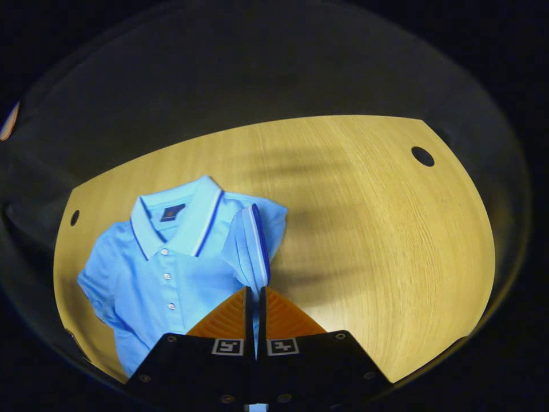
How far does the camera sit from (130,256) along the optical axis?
0.209 m

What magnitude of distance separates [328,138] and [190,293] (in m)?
0.350

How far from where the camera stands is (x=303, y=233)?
0.719 ft

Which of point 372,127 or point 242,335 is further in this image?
point 372,127

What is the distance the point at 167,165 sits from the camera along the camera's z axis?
0.312 metres

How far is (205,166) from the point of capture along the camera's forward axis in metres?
0.297

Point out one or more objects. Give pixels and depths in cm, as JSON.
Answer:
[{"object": "wooden table", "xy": [371, 228], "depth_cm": 21.1}, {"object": "light blue polo shirt", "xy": [159, 275], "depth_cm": 19.1}]

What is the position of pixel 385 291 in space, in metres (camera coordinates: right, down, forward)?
(0.137, 0.112, 0.167)

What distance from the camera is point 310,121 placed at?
33.5 cm

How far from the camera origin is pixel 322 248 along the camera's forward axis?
0.206 metres

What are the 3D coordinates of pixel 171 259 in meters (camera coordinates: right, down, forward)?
(-0.134, 0.080, 0.204)

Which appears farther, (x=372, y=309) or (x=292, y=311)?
(x=372, y=309)

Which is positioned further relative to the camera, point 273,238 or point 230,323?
point 273,238

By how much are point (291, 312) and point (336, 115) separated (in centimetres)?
40.8

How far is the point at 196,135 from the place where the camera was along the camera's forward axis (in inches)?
13.77

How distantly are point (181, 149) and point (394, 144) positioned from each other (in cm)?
43.9

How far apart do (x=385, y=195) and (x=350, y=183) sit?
0.193ft

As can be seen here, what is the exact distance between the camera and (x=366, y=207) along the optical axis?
0.748ft
